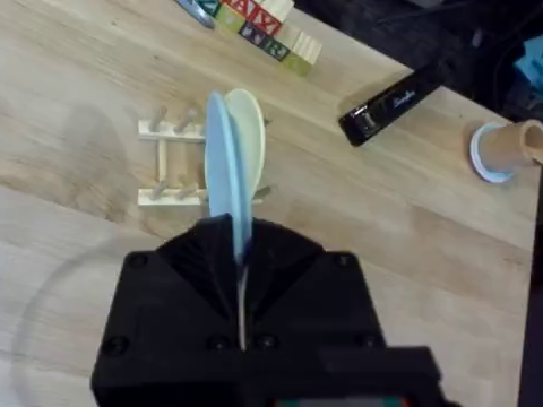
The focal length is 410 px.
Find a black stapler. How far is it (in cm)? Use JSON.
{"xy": [393, 101], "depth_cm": 45.0}
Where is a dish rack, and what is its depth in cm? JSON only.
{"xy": [162, 161], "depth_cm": 40.9}
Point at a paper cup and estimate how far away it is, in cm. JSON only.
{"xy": [510, 147], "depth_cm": 51.1}
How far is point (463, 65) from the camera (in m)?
1.743
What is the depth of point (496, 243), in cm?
55.4
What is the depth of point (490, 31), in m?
1.800
